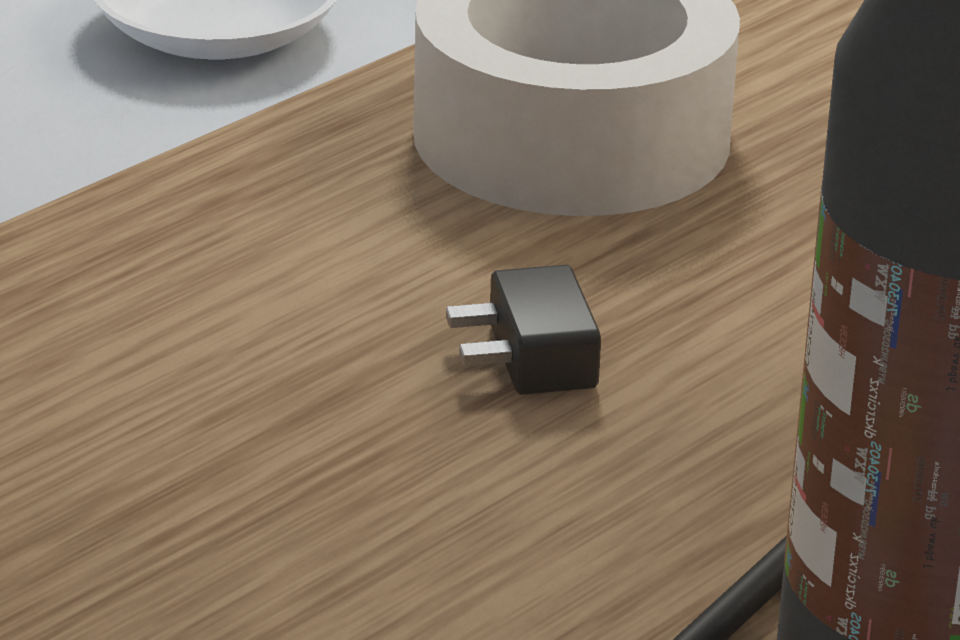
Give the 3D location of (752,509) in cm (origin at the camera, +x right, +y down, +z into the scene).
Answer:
(7.9, 5.5, 86.2)

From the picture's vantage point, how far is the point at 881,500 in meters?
0.721

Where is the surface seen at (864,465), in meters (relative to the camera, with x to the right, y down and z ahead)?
(0.093, 0.035, 0.720)

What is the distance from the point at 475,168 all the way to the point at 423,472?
165 mm

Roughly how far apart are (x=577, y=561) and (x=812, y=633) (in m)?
0.099

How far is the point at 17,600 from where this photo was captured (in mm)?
816

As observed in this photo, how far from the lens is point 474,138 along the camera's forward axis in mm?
1002

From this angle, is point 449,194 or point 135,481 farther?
point 449,194

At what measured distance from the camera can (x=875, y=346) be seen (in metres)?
0.702

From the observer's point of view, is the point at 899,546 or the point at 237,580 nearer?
the point at 899,546

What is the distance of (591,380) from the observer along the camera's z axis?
0.909 metres

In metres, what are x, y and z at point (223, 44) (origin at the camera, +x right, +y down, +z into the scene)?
(-0.092, -0.099, 1.069)

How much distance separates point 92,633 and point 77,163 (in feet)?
0.868

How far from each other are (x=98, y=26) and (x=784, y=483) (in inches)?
14.65

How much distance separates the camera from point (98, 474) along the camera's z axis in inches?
34.18

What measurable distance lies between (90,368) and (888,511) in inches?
11.59

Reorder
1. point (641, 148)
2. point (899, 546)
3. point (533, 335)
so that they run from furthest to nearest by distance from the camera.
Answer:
point (641, 148), point (533, 335), point (899, 546)

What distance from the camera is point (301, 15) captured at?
1115 mm

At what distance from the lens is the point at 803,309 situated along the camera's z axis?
37.64 inches

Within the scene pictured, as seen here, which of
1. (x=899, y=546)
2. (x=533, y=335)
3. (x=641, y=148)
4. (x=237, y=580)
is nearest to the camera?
(x=899, y=546)

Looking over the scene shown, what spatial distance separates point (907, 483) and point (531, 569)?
0.152 m

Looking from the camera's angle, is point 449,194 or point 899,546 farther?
point 449,194

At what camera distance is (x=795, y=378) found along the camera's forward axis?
92.1 cm
